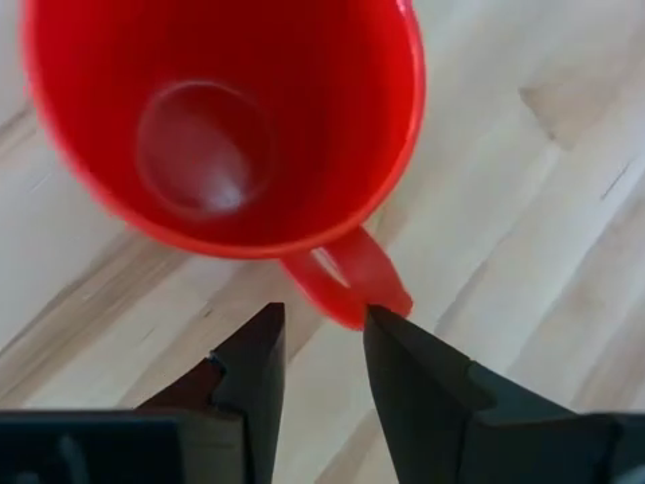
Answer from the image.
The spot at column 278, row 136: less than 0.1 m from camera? no
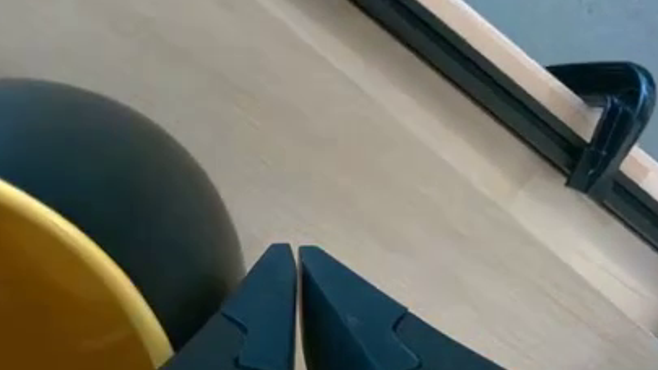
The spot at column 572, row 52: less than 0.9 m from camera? no
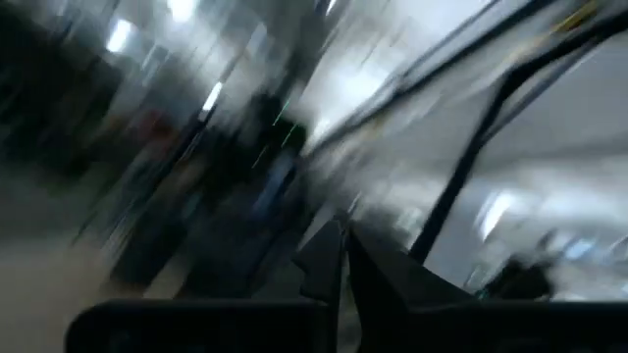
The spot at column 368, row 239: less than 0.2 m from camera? yes
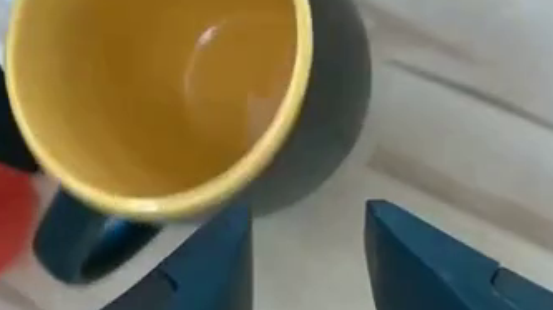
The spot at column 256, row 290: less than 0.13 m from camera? no
